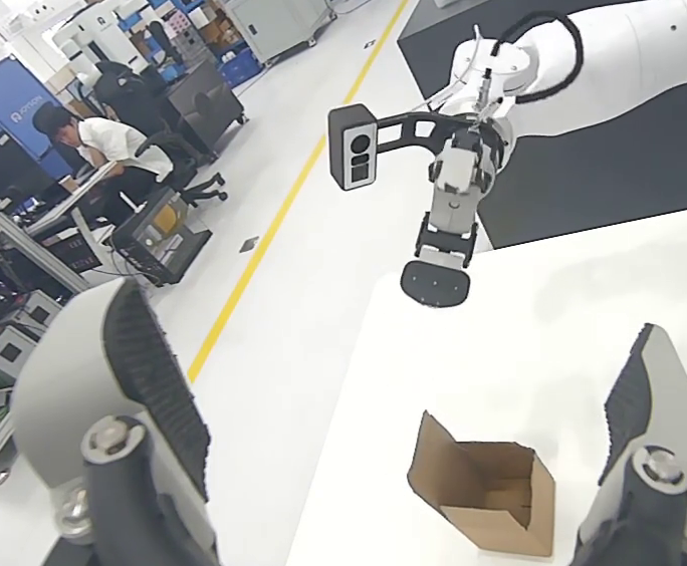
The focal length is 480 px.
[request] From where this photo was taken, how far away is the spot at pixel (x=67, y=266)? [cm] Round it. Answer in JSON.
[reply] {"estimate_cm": 321}
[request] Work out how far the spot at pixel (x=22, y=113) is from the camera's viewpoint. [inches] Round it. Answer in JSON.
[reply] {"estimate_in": 210}
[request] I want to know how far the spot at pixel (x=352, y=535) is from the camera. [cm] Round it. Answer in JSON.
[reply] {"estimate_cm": 61}
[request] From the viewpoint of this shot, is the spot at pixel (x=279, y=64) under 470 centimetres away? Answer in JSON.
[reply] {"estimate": false}
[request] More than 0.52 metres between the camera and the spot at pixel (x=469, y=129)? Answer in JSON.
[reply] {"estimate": false}
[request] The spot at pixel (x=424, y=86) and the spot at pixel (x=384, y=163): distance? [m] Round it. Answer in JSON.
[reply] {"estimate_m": 1.64}
